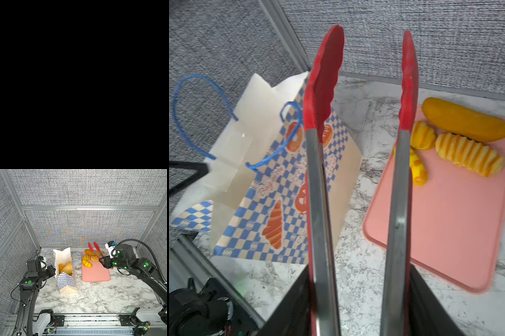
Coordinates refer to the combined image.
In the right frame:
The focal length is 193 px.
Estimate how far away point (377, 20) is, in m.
0.546
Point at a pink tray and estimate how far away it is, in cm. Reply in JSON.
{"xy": [456, 214], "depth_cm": 41.8}
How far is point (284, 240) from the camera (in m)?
0.316
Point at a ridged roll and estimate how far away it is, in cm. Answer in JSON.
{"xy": [469, 155], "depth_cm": 42.6}
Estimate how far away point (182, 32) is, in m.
0.511
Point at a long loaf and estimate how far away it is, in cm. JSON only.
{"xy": [465, 124], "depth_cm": 45.0}
